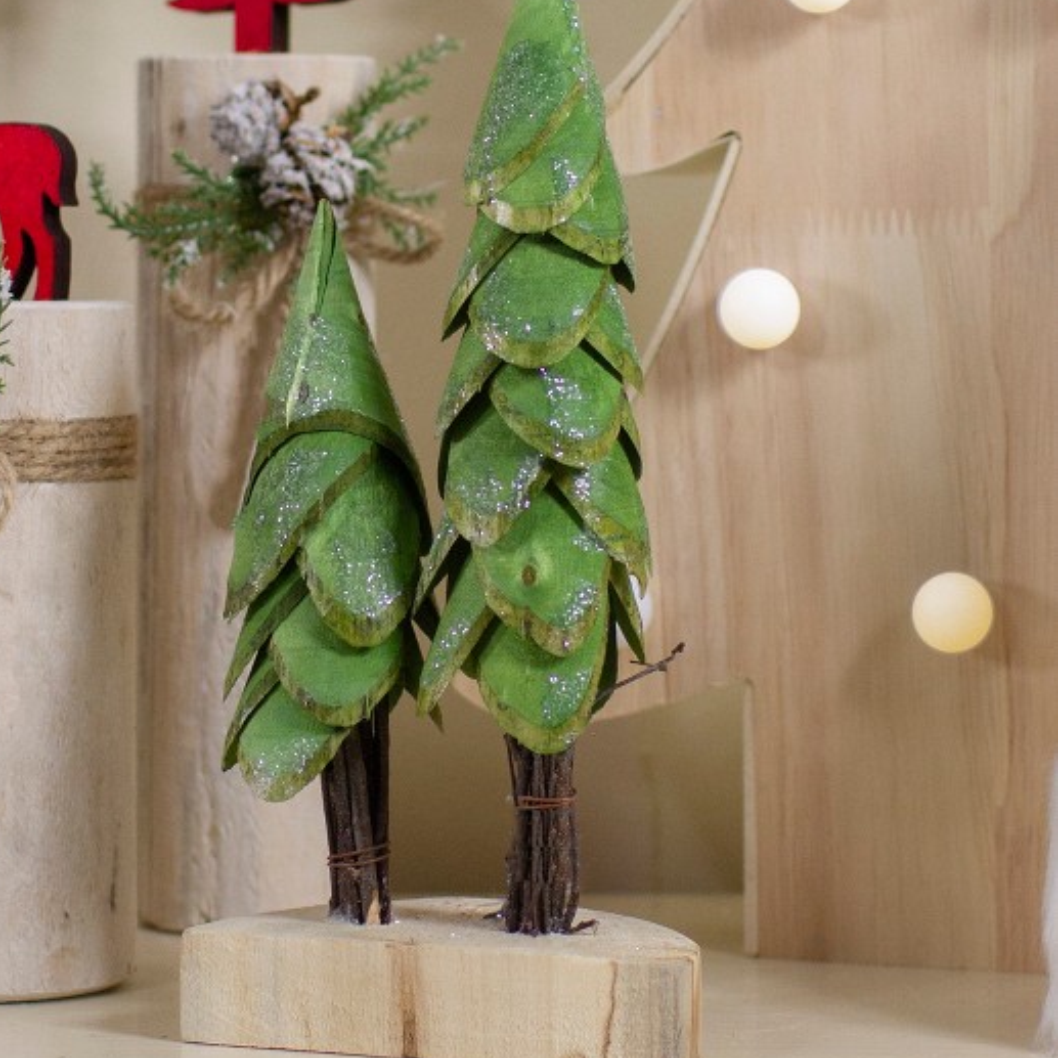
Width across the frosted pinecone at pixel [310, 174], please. About 2.9 centimeters.
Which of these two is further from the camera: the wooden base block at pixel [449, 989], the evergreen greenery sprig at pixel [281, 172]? The evergreen greenery sprig.
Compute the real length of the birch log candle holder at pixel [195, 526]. About 24.8 centimeters.
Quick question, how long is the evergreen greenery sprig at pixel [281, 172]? About 10.6 centimeters.
